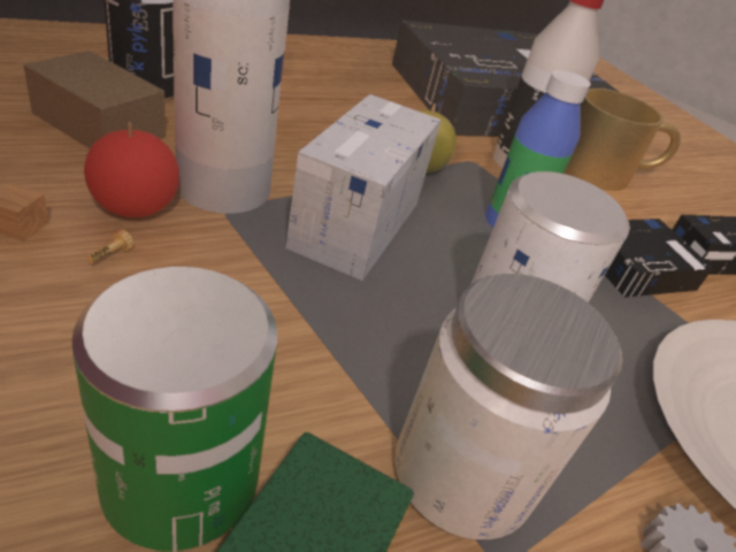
Input: Tell me which of the surface at <564, 476> and the can seen at <175, 403> is more distant from the lens. Reply in plain English.
Output: My answer is the surface at <564, 476>.
Input: Of the two, the surface at <507, 231> and the box seen at <93, 98>, which is closest to the camera? Reply in plain English.
Output: The surface at <507, 231> is closest.
Input: What's the 3D distance the mug seen at <616, 139> to the box seen at <93, 98>? [cm] Reply in plain English.
Output: Around 47.9cm.
Input: the camera and the mug seen at <616, 139> more than 100cm apart?
Output: nope
